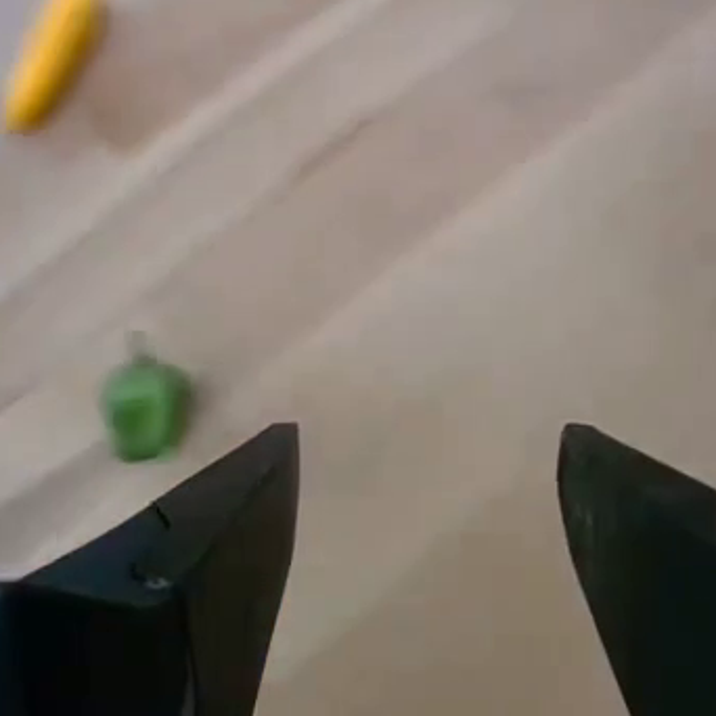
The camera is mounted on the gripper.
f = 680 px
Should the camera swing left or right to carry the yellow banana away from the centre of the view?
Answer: Right.
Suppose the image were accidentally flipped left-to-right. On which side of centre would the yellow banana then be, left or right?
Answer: Right.
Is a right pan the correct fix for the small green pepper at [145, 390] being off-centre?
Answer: No.
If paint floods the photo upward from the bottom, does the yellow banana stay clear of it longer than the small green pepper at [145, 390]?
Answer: Yes.
